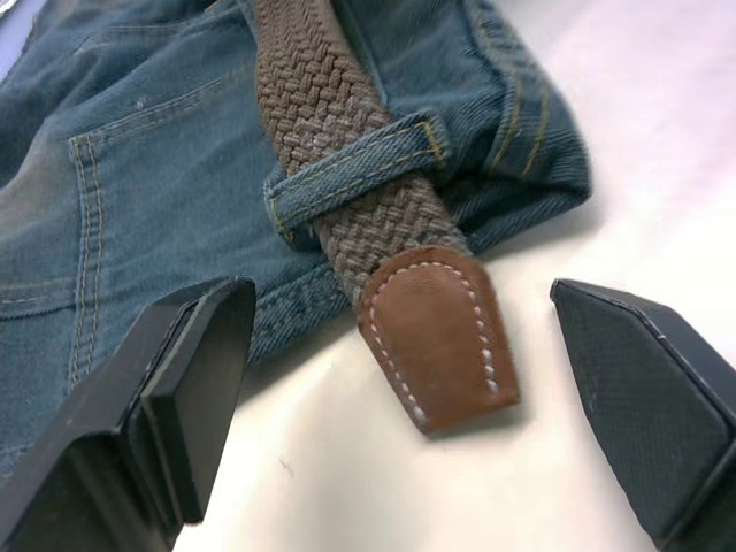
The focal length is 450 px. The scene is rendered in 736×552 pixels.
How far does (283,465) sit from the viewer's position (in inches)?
4.46

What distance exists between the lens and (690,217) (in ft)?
0.35

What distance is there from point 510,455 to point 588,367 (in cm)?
2.8

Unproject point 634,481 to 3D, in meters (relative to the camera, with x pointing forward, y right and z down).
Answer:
(0.072, 0.043, 0.033)

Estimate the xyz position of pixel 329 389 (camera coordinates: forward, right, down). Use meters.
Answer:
(0.119, -0.010, 0.030)

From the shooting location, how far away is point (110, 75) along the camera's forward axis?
8.52 inches

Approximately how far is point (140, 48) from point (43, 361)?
0.15 meters

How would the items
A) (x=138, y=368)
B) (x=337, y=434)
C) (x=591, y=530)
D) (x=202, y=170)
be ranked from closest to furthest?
(x=138, y=368)
(x=591, y=530)
(x=337, y=434)
(x=202, y=170)

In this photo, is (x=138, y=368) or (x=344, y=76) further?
(x=344, y=76)

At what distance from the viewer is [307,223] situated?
0.382ft

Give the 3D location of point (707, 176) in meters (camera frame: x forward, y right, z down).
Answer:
(0.110, 0.083, -0.024)

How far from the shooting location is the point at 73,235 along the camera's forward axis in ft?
0.60

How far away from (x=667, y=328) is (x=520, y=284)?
1.92 inches

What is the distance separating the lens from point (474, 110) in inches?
4.23

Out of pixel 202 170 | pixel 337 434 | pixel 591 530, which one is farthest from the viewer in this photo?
pixel 202 170

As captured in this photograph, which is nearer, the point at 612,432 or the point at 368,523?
the point at 612,432

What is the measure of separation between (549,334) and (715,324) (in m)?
0.03

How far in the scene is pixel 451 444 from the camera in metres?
0.10

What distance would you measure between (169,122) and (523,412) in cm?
18.4

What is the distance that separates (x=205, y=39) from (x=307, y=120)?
12.2cm

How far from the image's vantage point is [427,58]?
13.0 cm

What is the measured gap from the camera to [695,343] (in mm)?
65

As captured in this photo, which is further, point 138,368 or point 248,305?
point 248,305
